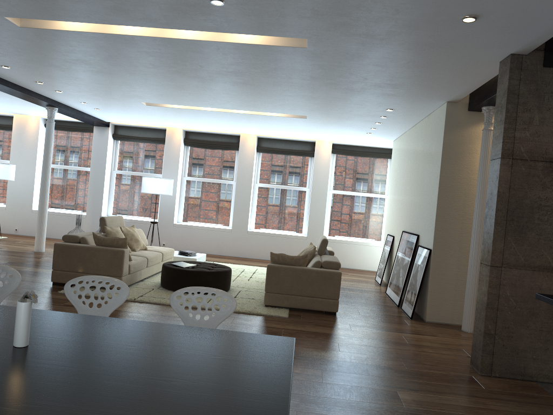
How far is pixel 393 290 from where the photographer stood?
795 cm

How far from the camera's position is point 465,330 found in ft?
20.2

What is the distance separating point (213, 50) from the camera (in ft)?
17.0

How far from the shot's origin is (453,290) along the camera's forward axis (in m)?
6.47

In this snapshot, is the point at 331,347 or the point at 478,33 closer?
the point at 478,33

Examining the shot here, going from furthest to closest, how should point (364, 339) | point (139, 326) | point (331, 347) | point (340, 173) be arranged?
1. point (340, 173)
2. point (364, 339)
3. point (331, 347)
4. point (139, 326)

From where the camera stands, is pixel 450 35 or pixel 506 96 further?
pixel 506 96

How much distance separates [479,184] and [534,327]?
7.33 feet

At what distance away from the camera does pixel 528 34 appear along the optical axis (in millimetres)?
3953

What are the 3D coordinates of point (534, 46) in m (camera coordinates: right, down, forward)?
(2.26, -1.41, 4.19)

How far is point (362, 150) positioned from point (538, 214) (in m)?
7.52

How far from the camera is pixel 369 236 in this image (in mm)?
11821

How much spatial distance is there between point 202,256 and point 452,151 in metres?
5.48

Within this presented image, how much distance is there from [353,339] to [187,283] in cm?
261

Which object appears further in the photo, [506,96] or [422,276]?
[422,276]

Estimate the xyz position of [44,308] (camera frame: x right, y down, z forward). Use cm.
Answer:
(-261, 113, 538)

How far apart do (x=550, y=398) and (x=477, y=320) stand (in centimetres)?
87

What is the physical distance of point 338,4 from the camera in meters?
3.71

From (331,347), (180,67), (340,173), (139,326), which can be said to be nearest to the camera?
(139,326)

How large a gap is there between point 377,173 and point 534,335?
7.69 meters

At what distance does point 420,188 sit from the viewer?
24.7 feet

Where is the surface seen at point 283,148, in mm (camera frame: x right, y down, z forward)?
(168, -1469, 11900)

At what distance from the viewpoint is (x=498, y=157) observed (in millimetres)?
4499
